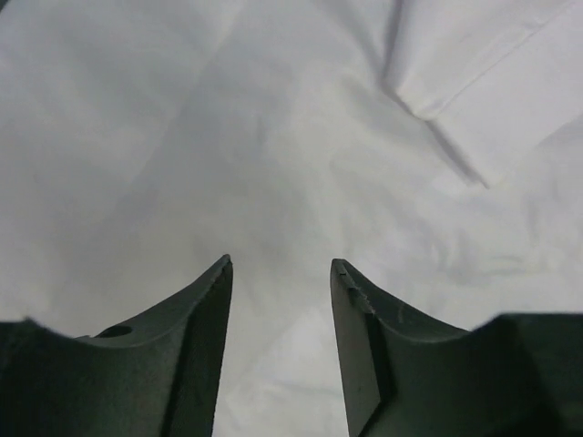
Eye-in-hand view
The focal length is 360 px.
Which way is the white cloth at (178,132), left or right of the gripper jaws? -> Left
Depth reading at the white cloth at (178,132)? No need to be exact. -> ~7 inches
